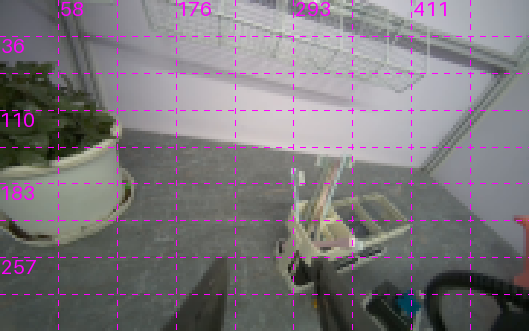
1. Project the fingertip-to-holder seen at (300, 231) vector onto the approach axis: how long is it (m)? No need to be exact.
The forward offset of the holder seen at (300, 231) from the gripper's fingertips along the gripper's pointing direction is 0.13 metres.
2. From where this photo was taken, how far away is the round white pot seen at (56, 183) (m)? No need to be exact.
The camera is separated from the round white pot seen at (56, 183) by 0.23 metres.
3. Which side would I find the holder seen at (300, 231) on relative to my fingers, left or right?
The lateral correction needed for the holder seen at (300, 231) is to the right.
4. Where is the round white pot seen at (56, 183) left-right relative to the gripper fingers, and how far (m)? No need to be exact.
The lateral move that lines the hand up with the round white pot seen at (56, 183) is 0.26 metres left.
